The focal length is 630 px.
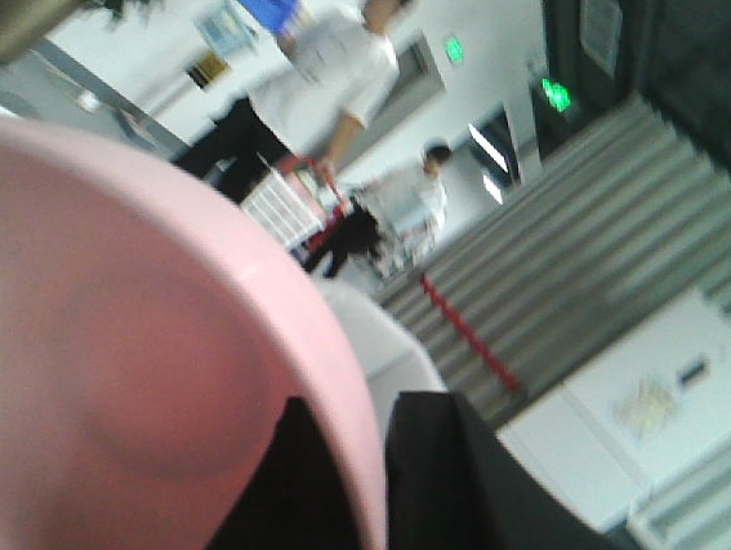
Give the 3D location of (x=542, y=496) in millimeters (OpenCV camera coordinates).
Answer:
(23, 29, 83)

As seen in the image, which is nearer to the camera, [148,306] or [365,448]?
[365,448]

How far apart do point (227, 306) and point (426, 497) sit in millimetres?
71

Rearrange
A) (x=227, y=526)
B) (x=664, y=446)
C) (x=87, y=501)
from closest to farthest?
(x=227, y=526) → (x=87, y=501) → (x=664, y=446)

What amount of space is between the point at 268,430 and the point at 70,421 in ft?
0.18

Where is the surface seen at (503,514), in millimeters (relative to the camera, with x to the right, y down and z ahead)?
(17, 29, 78)

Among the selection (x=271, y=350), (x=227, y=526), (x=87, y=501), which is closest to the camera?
(x=227, y=526)

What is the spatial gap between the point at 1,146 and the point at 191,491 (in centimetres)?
10.0

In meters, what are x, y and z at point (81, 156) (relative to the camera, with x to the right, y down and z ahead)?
(-0.040, -0.017, 0.090)

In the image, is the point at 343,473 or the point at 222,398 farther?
the point at 222,398

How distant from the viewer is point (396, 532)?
0.286ft

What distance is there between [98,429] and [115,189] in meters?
0.10

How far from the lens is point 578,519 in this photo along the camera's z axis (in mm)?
78

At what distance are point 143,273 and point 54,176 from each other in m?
0.04

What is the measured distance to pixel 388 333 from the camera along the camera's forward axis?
1.07 metres

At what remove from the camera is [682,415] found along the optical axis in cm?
293.9

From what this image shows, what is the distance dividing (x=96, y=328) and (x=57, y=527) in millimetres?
49

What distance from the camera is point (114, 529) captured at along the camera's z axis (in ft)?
0.53

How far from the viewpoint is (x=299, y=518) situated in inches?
3.34

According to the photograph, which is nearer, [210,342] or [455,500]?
[455,500]

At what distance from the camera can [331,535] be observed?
0.08m

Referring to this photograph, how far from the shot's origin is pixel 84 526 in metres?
0.16

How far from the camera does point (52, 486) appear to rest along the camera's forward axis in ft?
0.52
